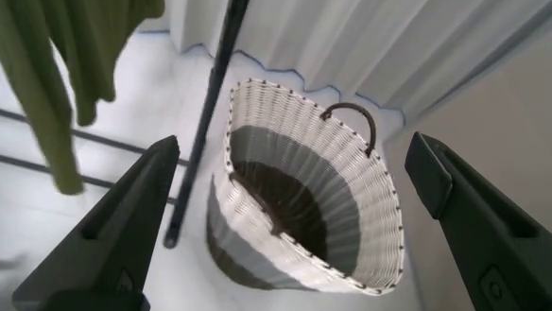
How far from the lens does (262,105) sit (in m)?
0.78

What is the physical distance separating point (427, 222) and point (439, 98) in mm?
524

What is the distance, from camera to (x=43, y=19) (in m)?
0.40

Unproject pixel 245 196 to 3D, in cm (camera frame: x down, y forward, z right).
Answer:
(7.5, 56.7, -5.8)

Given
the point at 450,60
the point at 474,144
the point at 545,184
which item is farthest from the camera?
the point at 450,60

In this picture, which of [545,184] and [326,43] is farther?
[326,43]

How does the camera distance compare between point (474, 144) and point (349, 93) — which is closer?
point (474, 144)

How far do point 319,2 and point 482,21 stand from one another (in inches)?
23.14

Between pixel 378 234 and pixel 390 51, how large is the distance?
85.0 centimetres

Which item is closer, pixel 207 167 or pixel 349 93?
pixel 207 167

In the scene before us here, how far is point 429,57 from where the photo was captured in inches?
49.33

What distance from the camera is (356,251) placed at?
744mm

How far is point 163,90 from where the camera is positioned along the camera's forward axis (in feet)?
3.72

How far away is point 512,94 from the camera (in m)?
0.95

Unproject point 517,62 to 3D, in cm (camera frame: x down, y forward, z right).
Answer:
(-29.2, 96.2, 76.0)

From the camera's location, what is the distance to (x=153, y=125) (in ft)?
3.43

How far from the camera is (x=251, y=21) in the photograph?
1167 millimetres

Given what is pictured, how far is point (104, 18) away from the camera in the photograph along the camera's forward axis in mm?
488

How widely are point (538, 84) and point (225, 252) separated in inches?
39.70

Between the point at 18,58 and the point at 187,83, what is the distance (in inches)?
33.01

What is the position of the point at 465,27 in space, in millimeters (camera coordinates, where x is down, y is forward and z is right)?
(-473, 1129, 702)

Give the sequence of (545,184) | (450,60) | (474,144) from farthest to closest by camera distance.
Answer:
(450,60), (474,144), (545,184)

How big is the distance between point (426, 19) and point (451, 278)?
0.91 meters
